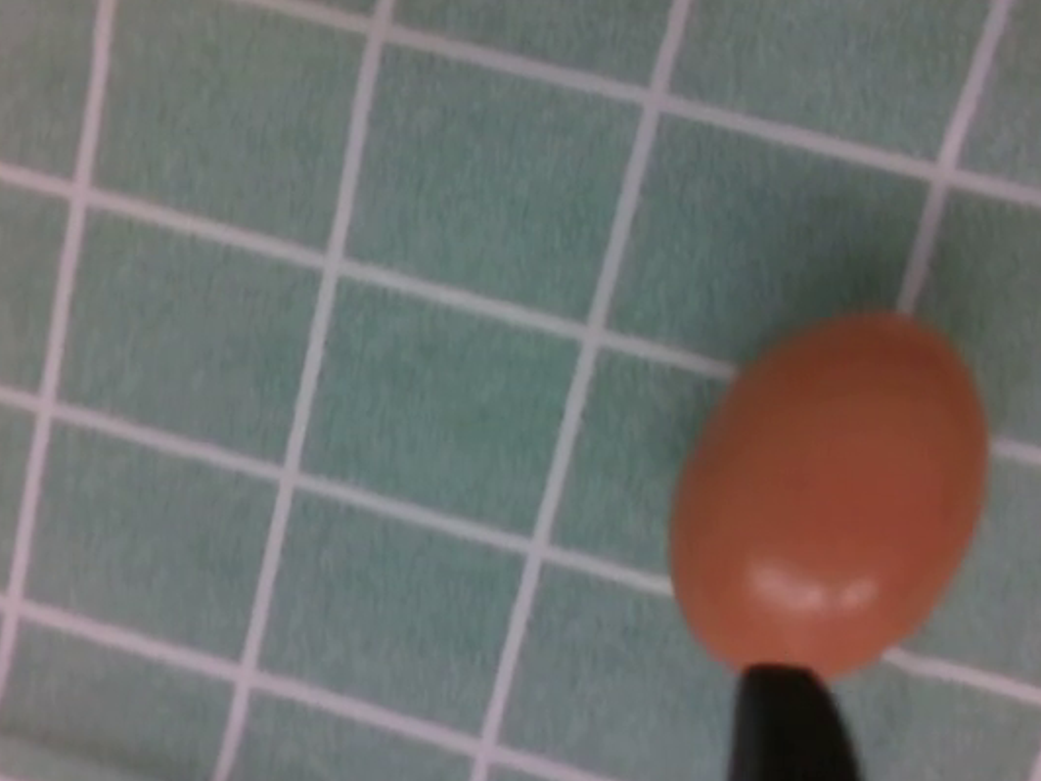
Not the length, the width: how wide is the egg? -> About 42 mm
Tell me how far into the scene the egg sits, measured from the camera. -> About 170 mm
